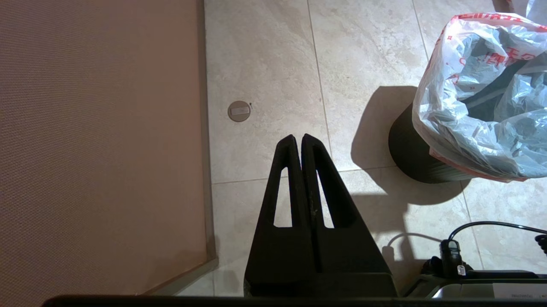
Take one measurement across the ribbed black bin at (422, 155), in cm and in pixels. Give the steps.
Actual span ≈ 17.7 cm
Edge pixels: (394, 122), (444, 181)
Span in the image = √((444 − 394)² + (181 − 122)²) = 77 px
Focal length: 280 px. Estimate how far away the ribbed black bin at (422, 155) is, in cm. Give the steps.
Depth = focal length × actual span ÷ span in the image = 280 × 17.7 ÷ 77 = 64.4 cm
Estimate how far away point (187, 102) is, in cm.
57.5
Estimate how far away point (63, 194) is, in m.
0.244
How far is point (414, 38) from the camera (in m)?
0.786
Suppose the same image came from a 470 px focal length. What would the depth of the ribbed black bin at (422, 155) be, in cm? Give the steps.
Depth = focal length × actual span ÷ span in the image = 470 × 17.7 ÷ 77 = 108.0 cm
